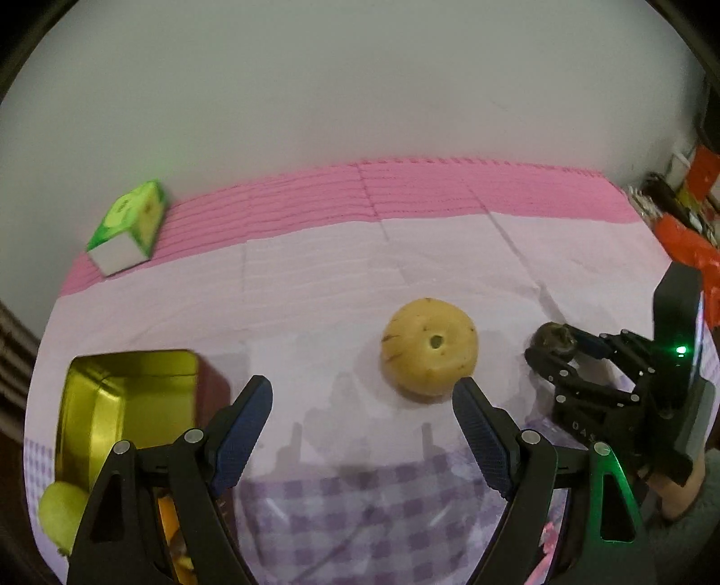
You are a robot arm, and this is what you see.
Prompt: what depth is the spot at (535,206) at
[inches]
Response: About 13.2 in.

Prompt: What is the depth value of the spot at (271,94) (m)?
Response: About 0.271 m.

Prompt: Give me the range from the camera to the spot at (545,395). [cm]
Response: About 18.4 cm.

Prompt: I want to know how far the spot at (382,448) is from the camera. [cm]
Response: About 16.9 cm.

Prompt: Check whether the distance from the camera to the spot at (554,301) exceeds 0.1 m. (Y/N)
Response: Y.

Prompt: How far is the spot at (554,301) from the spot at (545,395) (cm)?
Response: About 9.7 cm.

